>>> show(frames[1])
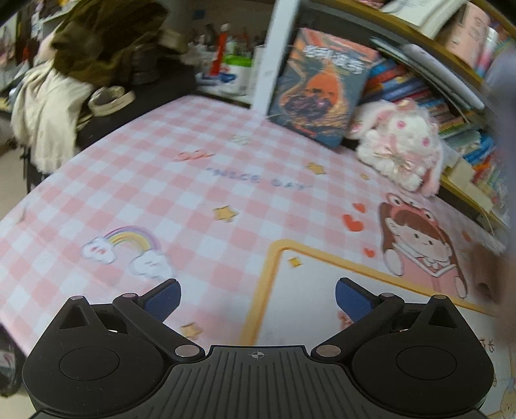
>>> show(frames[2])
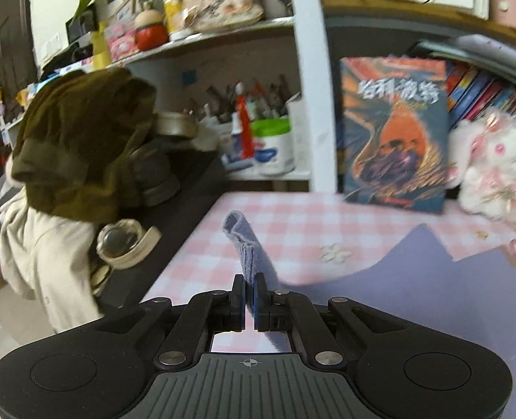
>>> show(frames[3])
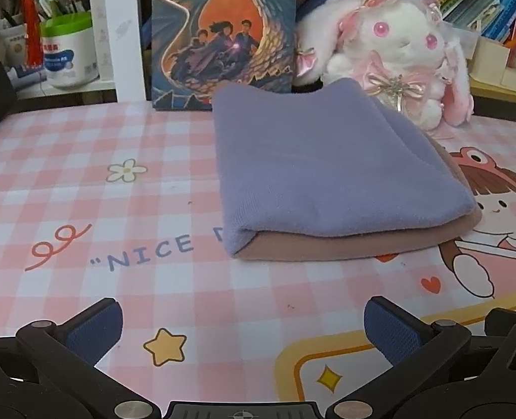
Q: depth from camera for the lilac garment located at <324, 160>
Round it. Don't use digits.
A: Ten inches.
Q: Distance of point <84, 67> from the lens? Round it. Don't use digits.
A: Nineteen inches.
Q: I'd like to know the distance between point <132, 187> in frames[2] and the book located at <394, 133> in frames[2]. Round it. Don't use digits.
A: Fifteen inches.
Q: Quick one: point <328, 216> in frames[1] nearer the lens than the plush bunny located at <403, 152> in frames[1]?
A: Yes.
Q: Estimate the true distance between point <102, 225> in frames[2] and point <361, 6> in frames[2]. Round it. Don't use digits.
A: Twenty inches.
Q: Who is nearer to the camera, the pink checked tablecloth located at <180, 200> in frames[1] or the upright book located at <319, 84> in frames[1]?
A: The pink checked tablecloth.
